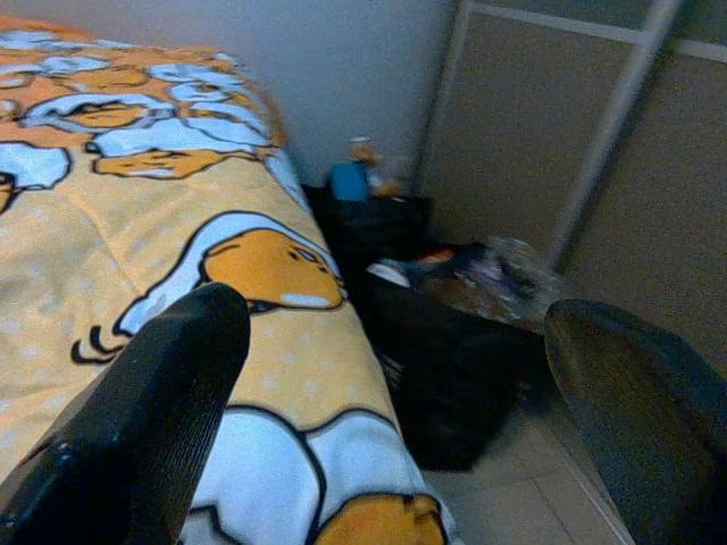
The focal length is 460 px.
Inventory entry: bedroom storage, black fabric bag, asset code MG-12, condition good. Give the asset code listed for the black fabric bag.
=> Asset code MG-12
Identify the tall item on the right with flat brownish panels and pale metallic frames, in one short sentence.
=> It looks like a set of sliding doors, probably a wardrobe's.
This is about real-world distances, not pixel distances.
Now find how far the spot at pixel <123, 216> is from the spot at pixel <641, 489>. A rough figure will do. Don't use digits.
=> forty-one centimetres
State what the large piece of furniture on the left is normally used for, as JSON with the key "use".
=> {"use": "sleeping"}
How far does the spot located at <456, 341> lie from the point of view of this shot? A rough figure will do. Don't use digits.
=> eighty-six centimetres
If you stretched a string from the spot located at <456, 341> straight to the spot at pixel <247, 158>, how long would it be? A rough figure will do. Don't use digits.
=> fifty-one centimetres
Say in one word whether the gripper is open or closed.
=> Open
